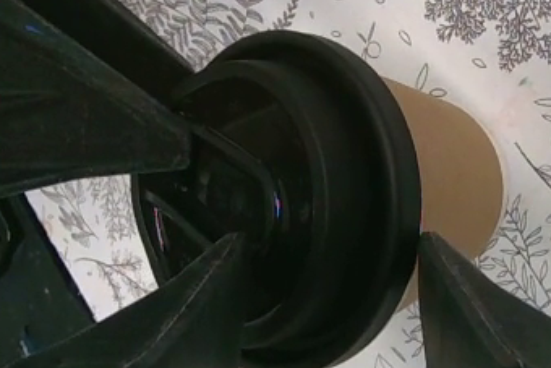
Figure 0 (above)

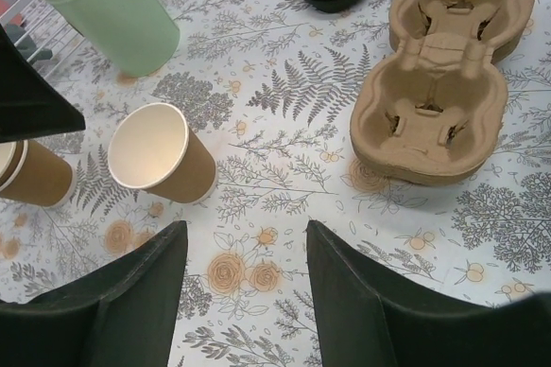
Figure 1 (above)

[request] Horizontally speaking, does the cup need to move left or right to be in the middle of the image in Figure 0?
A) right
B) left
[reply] B) left
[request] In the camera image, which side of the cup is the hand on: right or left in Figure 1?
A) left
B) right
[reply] B) right
